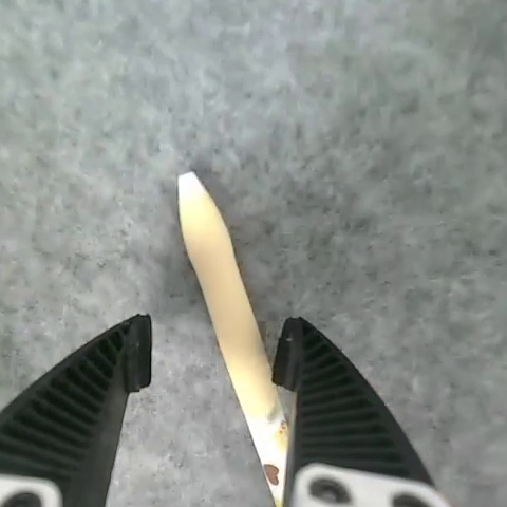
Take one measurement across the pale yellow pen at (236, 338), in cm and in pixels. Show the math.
Actual span ≈ 1.2 cm
Opposite edges: (218, 344), (259, 332)
Span in pixels = √((259 - 218)² + (344 - 332)²) = 43 px
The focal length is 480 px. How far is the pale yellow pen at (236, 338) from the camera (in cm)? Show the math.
Distance from the camera = focal length · actual span / span in pixels = 480 · 1.2 / 43 = 13.4 cm
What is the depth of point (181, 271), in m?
0.128
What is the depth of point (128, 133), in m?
0.117
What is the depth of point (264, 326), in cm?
13.4
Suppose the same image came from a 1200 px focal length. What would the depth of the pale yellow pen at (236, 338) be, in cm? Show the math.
Distance from the camera = focal length · actual span / span in pixels = 1200 · 1.2 / 43 = 33.5 cm
